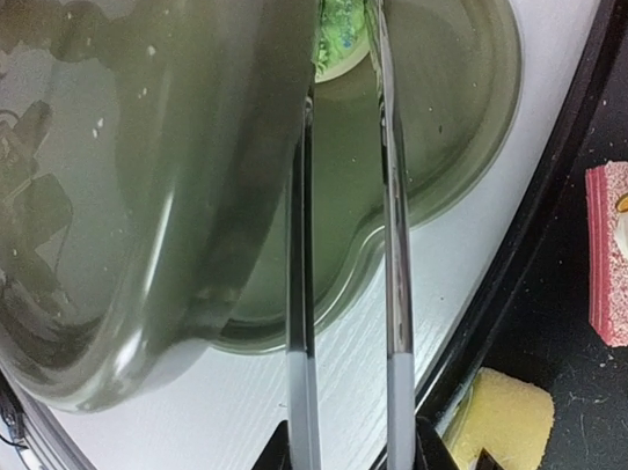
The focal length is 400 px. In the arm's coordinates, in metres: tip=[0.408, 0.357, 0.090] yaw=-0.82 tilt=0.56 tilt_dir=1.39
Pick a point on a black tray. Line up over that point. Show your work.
Black tray: pixel (552, 305)
Spot straight below the gripper: (355, 438)
Offset right in the picture: about 0.058 m
Offset up in the picture: about 0.020 m
Picture right, in the arm's axes = (cos(yaw), sin(yaw)) = (cos(-0.82), sin(-0.82)) = (0.682, -0.731)
Picture up, in the arm's axes = (-sin(yaw), cos(yaw)) = (0.731, 0.682)
Move = offset right * picture right + offset up * picture up = 0.058 * (0.682, -0.731) + 0.020 * (0.731, 0.682) = (0.054, -0.029) m
Goal = tip + move = (0.408, 0.357) + (0.054, -0.029) = (0.462, 0.328) m
Distance to move = sqrt(0.054^2 + (-0.029)^2) = 0.061 m
Lined up to begin with (within 0.02 m)? 0.061 >= 0.02, so no
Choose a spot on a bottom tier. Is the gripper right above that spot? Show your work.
Bottom tier: pixel (447, 97)
Spot straight below the gripper: (355, 438)
Offset right in the picture: about 0.014 m
Offset up in the picture: about 0.110 m
Picture right, in the arm's axes = (cos(yaw), sin(yaw)) = (cos(-0.82), sin(-0.82)) = (0.682, -0.731)
Picture up, in the arm's axes = (-sin(yaw), cos(yaw)) = (0.731, 0.682)
Move = offset right * picture right + offset up * picture up = 0.014 * (0.682, -0.731) + 0.110 * (0.731, 0.682) = (0.090, 0.065) m
Goal = tip + move = (0.408, 0.357) + (0.090, 0.065) = (0.498, 0.422) m
Distance to move = sqrt(0.090^2 + 0.065^2) = 0.111 m
Lined up (within 0.02 m)? 0.111 >= 0.02, so no
